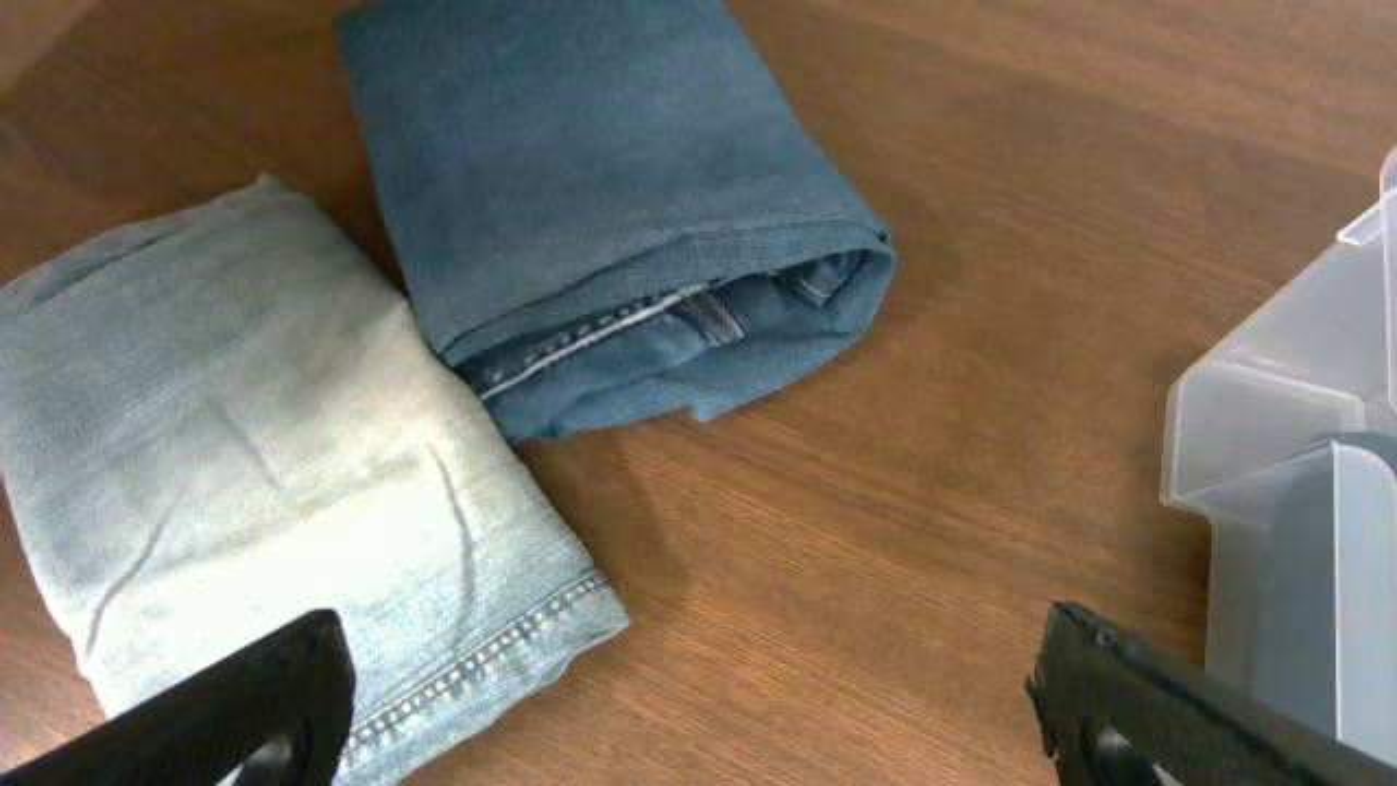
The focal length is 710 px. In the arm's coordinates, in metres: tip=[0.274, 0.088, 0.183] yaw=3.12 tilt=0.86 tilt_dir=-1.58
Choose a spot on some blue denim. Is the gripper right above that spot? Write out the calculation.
Blue denim: at (642, 247)
Where the gripper would land: (704, 677)
Offset right in the image: about -0.023 m
Offset up in the image: about 0.150 m
Image right, in the arm's axes = (cos(yaw), sin(yaw)) = (cos(3.12), sin(3.12)) = (-1.000, 0.022)
Image up, in the arm's axes = (-sin(yaw), cos(yaw)) = (-0.022, -1.000)
Move = offset right * image right + offset up * image up = -0.023 * (-1.000, 0.022) + 0.150 * (-0.022, -1.000) = (0.020, -0.151) m
New position = tip + move = (0.274, 0.088) + (0.020, -0.151) = (0.294, -0.063) m
Length of the move = sqrt(0.020^2 + (-0.151)^2) = 0.152 m
Lined up (within 0.02 m)? 0.152 >= 0.02, so no
